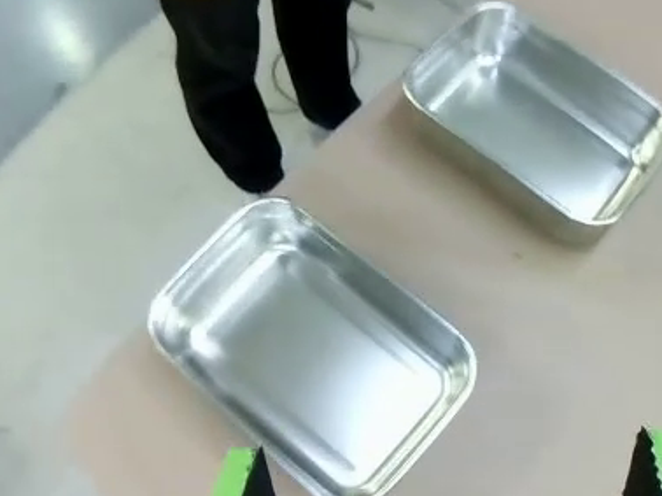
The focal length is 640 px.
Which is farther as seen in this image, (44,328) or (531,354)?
(44,328)

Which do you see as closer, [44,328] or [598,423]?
[598,423]

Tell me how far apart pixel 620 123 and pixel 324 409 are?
312 mm

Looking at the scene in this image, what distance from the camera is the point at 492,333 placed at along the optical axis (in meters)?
0.422

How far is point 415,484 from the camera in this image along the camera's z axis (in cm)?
38.6

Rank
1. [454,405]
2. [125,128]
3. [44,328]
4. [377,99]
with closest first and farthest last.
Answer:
[454,405]
[377,99]
[44,328]
[125,128]

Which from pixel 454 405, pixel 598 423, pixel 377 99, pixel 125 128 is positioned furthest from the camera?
pixel 125 128

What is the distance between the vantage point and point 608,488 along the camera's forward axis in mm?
372

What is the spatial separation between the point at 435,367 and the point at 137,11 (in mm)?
1722

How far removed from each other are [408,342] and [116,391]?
0.208 meters

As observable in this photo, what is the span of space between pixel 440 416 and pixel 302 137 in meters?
1.242

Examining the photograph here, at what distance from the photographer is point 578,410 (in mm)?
395

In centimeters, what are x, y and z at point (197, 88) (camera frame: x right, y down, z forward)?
(-23.9, -28.1, 108.6)

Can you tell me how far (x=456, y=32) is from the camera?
463mm

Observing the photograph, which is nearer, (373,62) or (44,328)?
(44,328)

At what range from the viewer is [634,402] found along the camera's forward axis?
1.289ft

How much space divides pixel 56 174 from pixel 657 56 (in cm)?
148.9

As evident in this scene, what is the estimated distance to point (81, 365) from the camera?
137.5cm

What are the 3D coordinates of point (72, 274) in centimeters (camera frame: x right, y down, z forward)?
(-63.2, 5.7, 146.9)

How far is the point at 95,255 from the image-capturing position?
1484mm

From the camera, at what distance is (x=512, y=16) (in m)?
0.462

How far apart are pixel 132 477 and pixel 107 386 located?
0.067m

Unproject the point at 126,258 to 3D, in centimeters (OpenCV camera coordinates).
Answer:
(-48.9, 2.1, 147.1)
